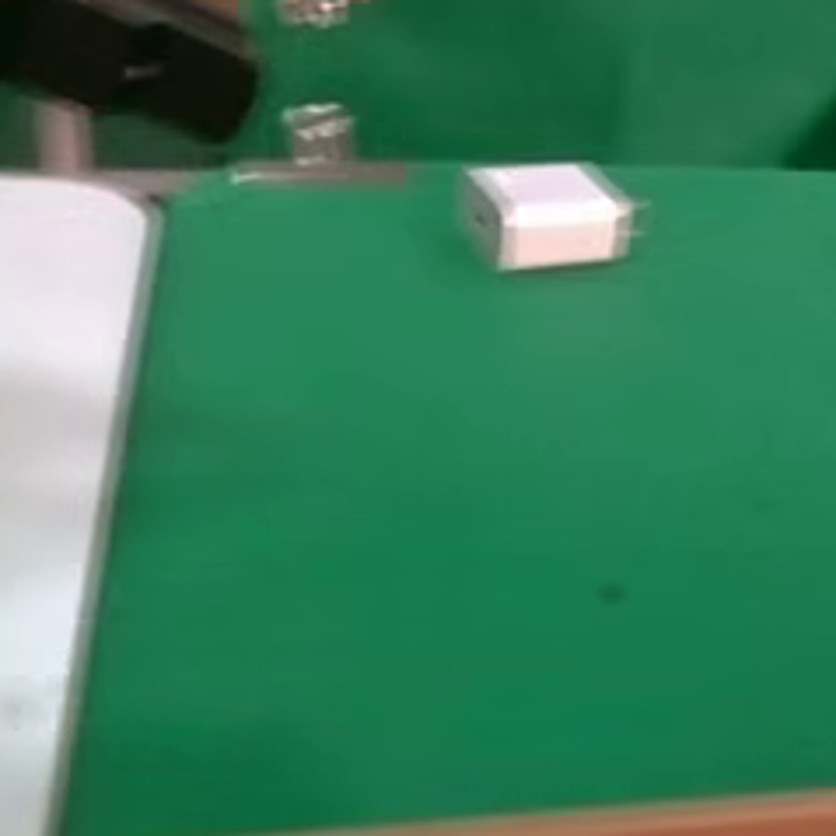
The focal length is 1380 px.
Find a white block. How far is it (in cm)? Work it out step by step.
Pixel: (540, 218)
Opposite edges: (466, 216), (634, 216)
Apparent span = 634 - 466 = 168 px
Real span ≈ 6.9 cm
Depth = focal length · real span / apparent span = 1380 · 6.9 / 168 = 56.7 cm
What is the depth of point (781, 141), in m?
1.17
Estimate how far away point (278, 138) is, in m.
1.08
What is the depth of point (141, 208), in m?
0.58
